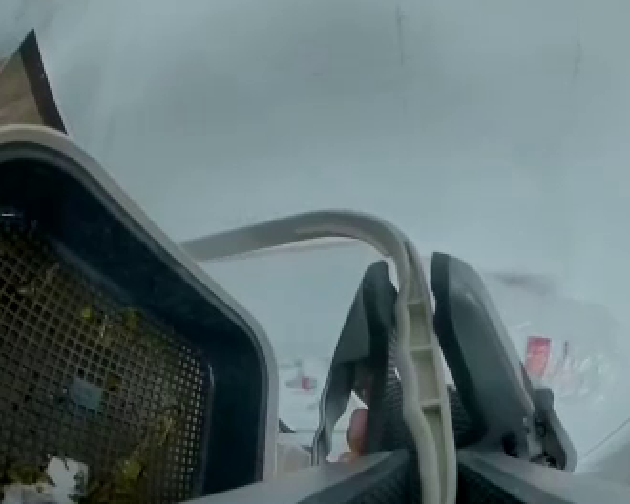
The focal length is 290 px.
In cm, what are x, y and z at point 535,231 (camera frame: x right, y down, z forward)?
(42.5, -6.0, 46.5)

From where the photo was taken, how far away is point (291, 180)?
1.954 feet

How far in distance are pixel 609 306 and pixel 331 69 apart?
0.804 meters

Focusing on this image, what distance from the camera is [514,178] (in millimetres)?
442

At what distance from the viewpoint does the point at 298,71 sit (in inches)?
19.12

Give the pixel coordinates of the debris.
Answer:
(39, 489)

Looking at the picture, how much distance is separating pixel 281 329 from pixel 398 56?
0.651 meters

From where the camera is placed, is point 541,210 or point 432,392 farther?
point 541,210

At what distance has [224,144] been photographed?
59.8 cm

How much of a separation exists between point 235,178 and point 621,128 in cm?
74.6

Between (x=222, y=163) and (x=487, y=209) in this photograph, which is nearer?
(x=487, y=209)

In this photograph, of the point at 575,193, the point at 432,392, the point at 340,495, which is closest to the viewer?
the point at 340,495

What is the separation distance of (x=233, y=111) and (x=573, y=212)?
0.675 m

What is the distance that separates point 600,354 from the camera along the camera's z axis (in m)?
0.509

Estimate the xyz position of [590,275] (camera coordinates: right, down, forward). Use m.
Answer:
(0.600, 0.023, 0.448)

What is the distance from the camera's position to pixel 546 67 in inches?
13.45

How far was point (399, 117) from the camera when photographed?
47.0cm

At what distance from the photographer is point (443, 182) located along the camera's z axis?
0.494 metres
